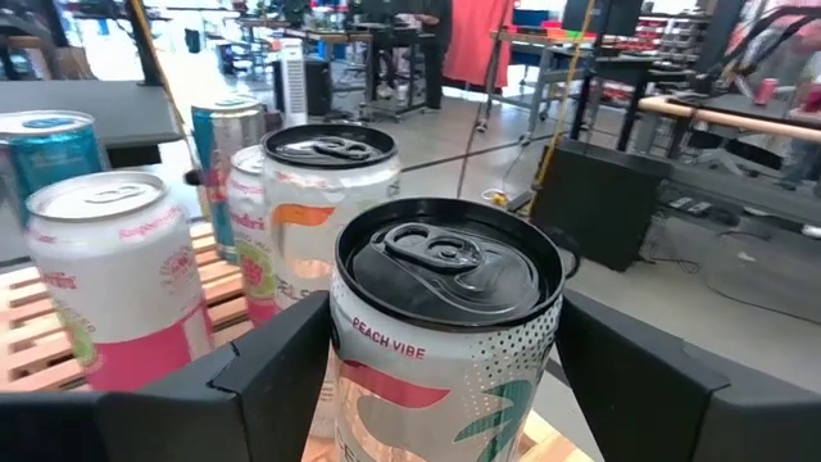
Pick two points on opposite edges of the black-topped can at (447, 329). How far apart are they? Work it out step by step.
Actual size ≈ 5.0 cm
Edge pixels: (332, 329), (557, 329)
Apparent size = 557 - 332 = 225 px
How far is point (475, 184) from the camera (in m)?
3.184
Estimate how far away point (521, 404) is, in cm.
9.2
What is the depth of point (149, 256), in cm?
19.4
